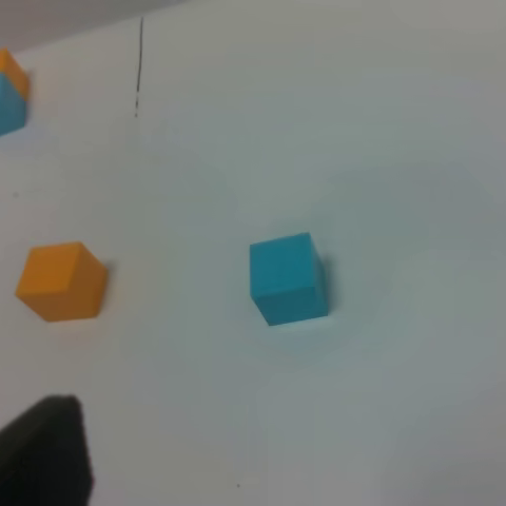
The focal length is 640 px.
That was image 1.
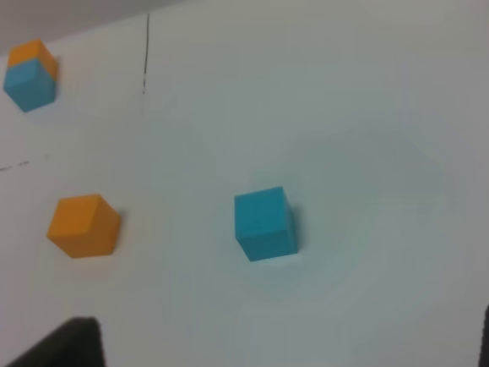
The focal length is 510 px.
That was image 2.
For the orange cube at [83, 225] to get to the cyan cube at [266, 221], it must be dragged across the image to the right.
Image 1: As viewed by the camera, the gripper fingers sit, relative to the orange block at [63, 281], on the right.
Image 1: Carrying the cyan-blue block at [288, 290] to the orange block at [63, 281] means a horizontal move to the left in the frame.
